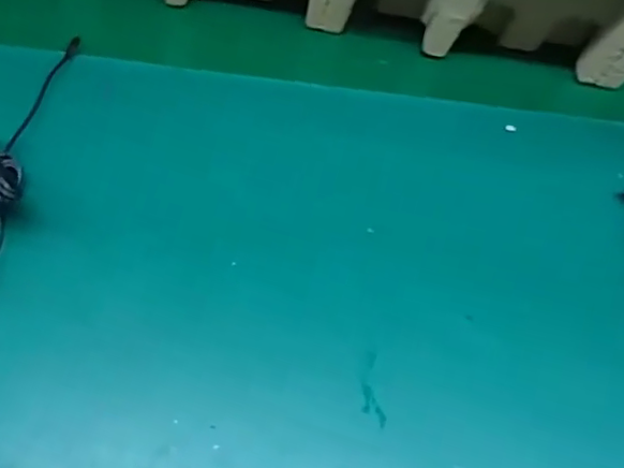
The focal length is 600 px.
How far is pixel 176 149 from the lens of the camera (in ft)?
1.39

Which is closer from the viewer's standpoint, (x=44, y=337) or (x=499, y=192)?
(x=44, y=337)

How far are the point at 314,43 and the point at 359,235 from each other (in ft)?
0.67

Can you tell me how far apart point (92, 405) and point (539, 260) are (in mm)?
306

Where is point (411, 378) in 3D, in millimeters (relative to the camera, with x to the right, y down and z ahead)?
(55, 85, 387)

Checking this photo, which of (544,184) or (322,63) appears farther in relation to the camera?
(322,63)

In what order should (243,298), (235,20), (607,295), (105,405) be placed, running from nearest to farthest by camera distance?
(105,405) → (243,298) → (607,295) → (235,20)

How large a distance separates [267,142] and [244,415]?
192 mm

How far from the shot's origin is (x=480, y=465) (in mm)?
375

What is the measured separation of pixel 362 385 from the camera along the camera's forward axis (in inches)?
14.84

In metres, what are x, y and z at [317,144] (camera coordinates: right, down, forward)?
(0.001, -0.066, 0.448)

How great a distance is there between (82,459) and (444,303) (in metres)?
0.24

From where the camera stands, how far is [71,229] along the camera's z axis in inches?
15.14

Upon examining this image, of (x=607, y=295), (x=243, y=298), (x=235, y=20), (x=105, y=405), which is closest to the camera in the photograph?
(x=105, y=405)

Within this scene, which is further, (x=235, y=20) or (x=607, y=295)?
(x=235, y=20)

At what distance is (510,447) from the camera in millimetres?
385

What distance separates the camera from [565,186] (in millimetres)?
476

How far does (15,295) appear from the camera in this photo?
14.10 inches

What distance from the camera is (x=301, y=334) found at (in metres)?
0.38

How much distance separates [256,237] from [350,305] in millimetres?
74

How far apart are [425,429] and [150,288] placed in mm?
183

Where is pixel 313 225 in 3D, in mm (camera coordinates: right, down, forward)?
(-2, -6, 419)

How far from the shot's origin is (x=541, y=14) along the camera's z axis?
52.1 centimetres
